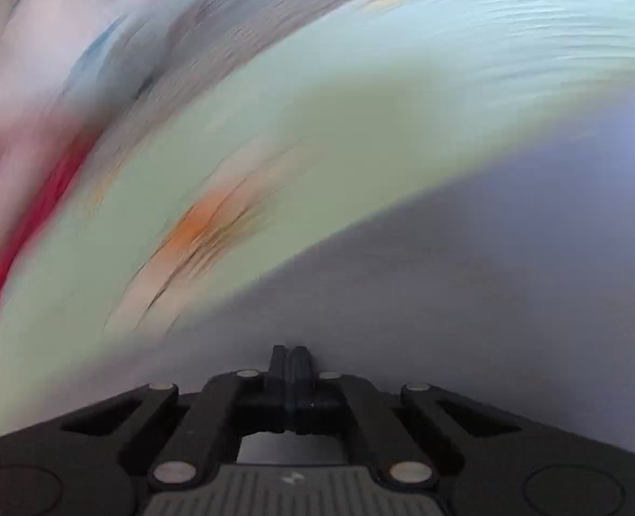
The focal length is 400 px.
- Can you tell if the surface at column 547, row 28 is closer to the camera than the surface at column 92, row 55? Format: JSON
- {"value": true}
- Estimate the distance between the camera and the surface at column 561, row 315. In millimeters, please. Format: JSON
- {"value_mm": 122}
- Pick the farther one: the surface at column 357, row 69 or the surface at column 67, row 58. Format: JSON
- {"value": "surface at column 67, row 58"}
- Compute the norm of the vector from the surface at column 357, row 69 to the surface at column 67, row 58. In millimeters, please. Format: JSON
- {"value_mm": 2194}
